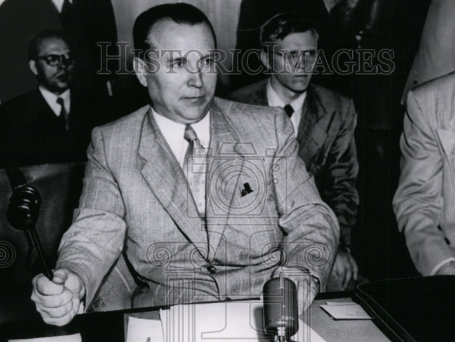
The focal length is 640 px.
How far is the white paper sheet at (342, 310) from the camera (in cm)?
241.2
